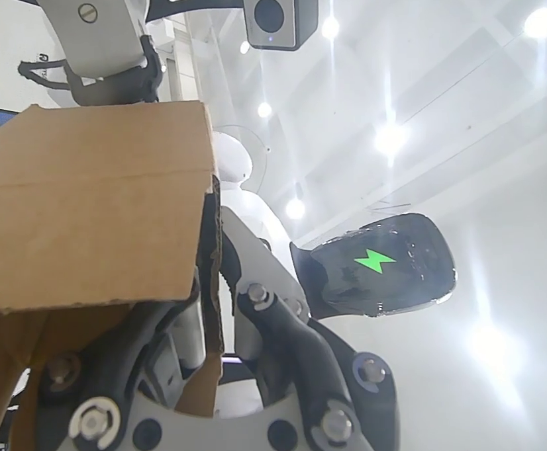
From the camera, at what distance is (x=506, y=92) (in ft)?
13.115

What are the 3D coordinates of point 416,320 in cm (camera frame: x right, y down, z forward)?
(172.8, 115.7, 420.2)

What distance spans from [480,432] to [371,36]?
515.9 cm

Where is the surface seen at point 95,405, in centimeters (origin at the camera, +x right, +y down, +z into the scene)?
(-3.3, 3.4, 5.5)

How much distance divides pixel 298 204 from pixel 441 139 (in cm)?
216.5

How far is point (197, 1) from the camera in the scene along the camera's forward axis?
19.1cm

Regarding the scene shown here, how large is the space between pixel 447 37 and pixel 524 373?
4.016 m

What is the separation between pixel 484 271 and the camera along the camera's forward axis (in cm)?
400.0

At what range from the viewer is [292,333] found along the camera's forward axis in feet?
0.257

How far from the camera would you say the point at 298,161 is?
5.361 m

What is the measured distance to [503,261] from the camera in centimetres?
391.1

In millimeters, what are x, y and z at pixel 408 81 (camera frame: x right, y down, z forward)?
(1823, -1955, 4501)

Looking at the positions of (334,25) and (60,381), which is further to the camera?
(334,25)

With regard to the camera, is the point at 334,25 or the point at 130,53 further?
the point at 334,25

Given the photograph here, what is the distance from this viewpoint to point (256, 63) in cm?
583.6

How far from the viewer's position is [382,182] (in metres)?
4.785

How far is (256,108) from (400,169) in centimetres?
275.1

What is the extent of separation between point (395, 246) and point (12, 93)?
4.295m

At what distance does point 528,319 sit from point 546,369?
51.5 cm

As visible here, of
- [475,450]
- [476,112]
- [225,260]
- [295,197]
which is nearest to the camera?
[225,260]

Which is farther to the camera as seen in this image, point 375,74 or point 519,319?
point 375,74

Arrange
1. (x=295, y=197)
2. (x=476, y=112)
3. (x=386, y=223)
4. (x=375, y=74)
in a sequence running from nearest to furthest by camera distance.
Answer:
(x=386, y=223) < (x=476, y=112) < (x=375, y=74) < (x=295, y=197)

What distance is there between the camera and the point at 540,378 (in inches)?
140.50
